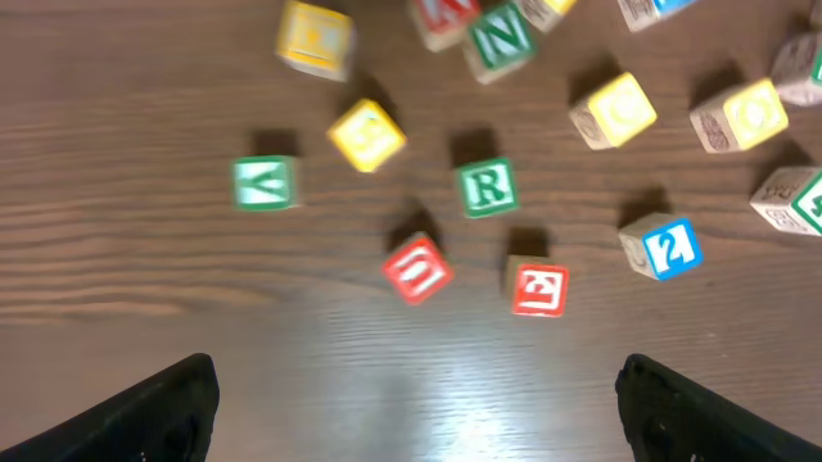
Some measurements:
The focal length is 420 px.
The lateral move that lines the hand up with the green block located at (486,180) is 4 cm to the right.
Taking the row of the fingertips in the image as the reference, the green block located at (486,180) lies above it.
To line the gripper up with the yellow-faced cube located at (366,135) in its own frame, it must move 2 cm up.
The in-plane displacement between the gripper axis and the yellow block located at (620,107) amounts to 12 cm to the right and 3 cm up.
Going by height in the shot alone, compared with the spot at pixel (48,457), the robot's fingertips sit higher.
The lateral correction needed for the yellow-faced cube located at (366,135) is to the left.
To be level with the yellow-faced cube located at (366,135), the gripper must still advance 16 cm.
